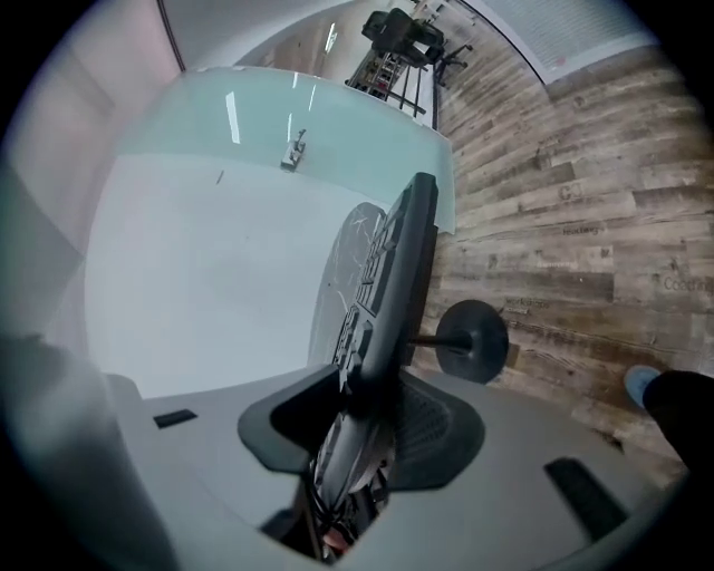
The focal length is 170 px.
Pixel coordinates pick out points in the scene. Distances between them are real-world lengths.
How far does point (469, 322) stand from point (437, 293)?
12.78 inches

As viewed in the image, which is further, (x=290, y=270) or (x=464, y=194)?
(x=464, y=194)

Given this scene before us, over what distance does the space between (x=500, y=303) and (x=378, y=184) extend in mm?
854

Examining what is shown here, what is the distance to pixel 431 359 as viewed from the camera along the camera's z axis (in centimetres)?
96.4

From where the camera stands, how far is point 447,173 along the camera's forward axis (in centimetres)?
99.8

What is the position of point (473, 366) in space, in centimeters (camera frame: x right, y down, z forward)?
(53.5, 38.9, 66.5)

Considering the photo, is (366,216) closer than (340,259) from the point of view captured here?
Yes

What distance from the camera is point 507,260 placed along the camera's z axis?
0.654 meters

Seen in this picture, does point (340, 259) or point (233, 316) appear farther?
point (233, 316)

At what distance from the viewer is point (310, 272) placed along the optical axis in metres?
0.856

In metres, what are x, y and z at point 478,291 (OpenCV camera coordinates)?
(0.614, 0.039, 0.778)

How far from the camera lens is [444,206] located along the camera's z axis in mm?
990

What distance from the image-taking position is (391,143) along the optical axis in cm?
83.5

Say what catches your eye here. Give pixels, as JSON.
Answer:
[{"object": "keyboard", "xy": [389, 278]}]

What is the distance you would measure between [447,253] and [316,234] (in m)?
0.823

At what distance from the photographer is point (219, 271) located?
28.03 inches

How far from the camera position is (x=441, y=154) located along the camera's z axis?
0.974m

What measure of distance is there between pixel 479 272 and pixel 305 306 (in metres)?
0.946
